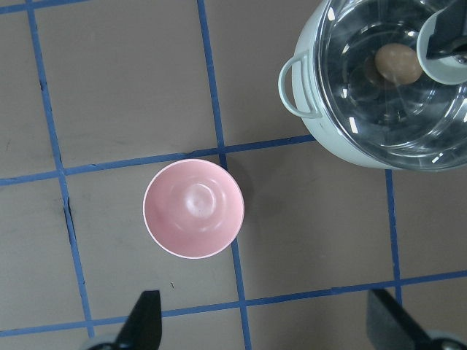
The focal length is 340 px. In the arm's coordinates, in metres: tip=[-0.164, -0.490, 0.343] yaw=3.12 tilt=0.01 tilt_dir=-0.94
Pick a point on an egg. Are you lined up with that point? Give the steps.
Egg: pixel (396, 61)
Where the gripper would land: (246, 193)
Gap right in the image ~ 0.185 m
Gap up in the image ~ 0.173 m
Image right, in the arm's axes = (cos(yaw), sin(yaw)) = (cos(3.12), sin(3.12)) = (-1.000, 0.022)
Image up, in the arm's axes = (-sin(yaw), cos(yaw)) = (-0.022, -1.000)
Move = gap right * image right + gap up * image up = 0.185 * (-1.000, 0.022) + 0.173 * (-0.022, -1.000) = (-0.189, -0.169) m
New position = tip + move = (-0.164, -0.490) + (-0.189, -0.169) = (-0.353, -0.659) m
Length of the move = sqrt((-0.189)**2 + (-0.169)**2) = 0.254 m
Lined up (within 0.02 m)? 0.254 >= 0.02, so no
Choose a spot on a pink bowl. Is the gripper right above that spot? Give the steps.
Pink bowl: pixel (193, 209)
Where the gripper would land: (246, 193)
Gap right in the image ~ -0.078 m
Gap up in the image ~ -0.023 m
Image right, in the arm's axes = (cos(yaw), sin(yaw)) = (cos(3.12), sin(3.12)) = (-1.000, 0.022)
Image up, in the arm's axes = (-sin(yaw), cos(yaw)) = (-0.022, -1.000)
Move = gap right * image right + gap up * image up = -0.078 * (-1.000, 0.022) + (-0.023) * (-0.022, -1.000) = (0.079, 0.021) m
New position = tip + move = (-0.164, -0.490) + (0.079, 0.021) = (-0.085, -0.469) m
Length of the move = sqrt(0.079**2 + 0.021**2) = 0.082 m
Lined up (within 0.02 m)? 0.082 >= 0.02, so no
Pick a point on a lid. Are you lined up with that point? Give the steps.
Lid: pixel (403, 117)
Where the gripper would land: (246, 193)
Gap right in the image ~ 0.202 m
Gap up in the image ~ 0.105 m
Image right, in the arm's axes = (cos(yaw), sin(yaw)) = (cos(3.12), sin(3.12)) = (-1.000, 0.022)
Image up, in the arm's axes = (-sin(yaw), cos(yaw)) = (-0.022, -1.000)
Move = gap right * image right + gap up * image up = 0.202 * (-1.000, 0.022) + 0.105 * (-0.022, -1.000) = (-0.204, -0.101) m
New position = tip + move = (-0.164, -0.490) + (-0.204, -0.101) = (-0.368, -0.591) m
Length of the move = sqrt((-0.204)**2 + (-0.101)**2) = 0.228 m
Lined up (within 0.02 m)? 0.228 >= 0.02, so no
